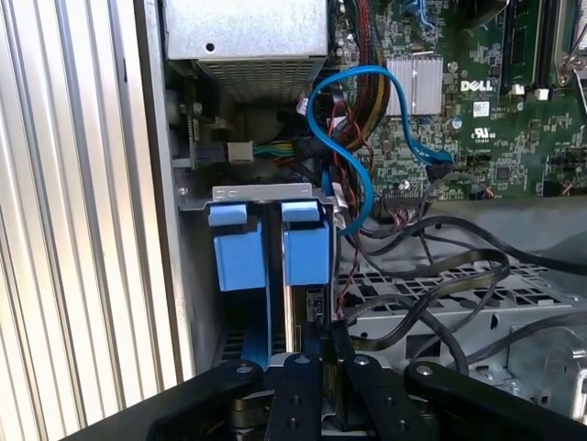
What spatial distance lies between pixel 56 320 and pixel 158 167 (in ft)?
0.836

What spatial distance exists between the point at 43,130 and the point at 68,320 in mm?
162

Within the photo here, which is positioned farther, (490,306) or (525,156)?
(525,156)

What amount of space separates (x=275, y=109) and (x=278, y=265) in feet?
0.477

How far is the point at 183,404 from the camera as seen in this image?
0.281 ft

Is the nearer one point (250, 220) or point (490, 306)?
point (250, 220)

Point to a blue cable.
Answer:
[355, 164]

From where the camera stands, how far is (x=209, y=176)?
188 millimetres

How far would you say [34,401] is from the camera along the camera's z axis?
1.075 feet

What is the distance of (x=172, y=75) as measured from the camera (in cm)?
14.9

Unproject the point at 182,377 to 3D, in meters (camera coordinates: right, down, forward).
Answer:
(-0.052, 0.072, 0.171)

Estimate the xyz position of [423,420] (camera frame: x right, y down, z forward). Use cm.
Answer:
(2.8, 4.1, 7.6)

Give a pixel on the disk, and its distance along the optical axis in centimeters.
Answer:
[307,253], 16.1 centimeters

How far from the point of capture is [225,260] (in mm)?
166

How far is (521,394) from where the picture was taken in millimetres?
227

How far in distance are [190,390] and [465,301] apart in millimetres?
221

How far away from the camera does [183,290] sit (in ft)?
0.518

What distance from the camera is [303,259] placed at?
0.529 ft

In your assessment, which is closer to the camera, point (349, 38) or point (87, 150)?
point (349, 38)
